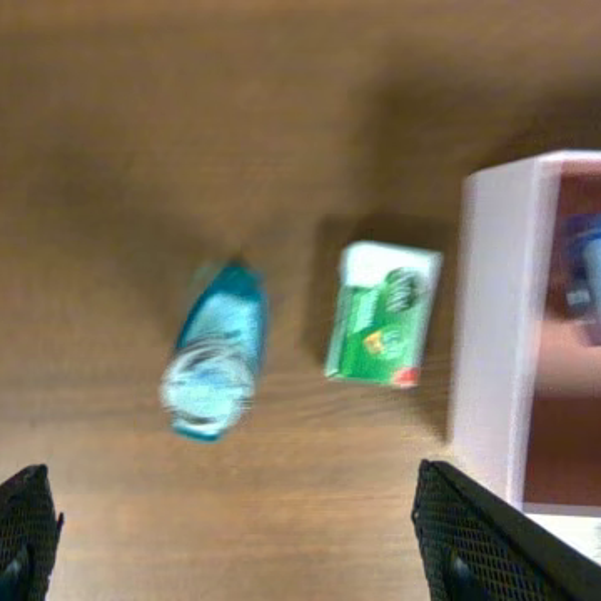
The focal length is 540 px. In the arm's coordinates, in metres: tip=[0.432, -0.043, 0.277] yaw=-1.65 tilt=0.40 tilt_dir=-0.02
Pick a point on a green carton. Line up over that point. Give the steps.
Green carton: pixel (386, 272)
Spot straight below the gripper: (245, 375)
Error right in the image ~ 0.086 m
Error up in the image ~ 0.039 m
Image right, in the arm's axes = (cos(yaw), sin(yaw)) = (cos(-1.65), sin(-1.65)) = (-0.079, -0.997)
Image up, in the arm's axes = (-sin(yaw), cos(yaw)) = (0.997, -0.079)
Move = error right * image right + error up * image up = 0.086 * (-0.079, -0.997) + 0.039 * (0.997, -0.079) = (0.032, -0.089) m
Target = tip + move = (0.432, -0.043) + (0.032, -0.089) = (0.464, -0.132) m
Length of the move = sqrt(0.032**2 + (-0.089)**2) = 0.095 m
Lined up to begin with (within 0.02 m)? 0.095 >= 0.02, so no
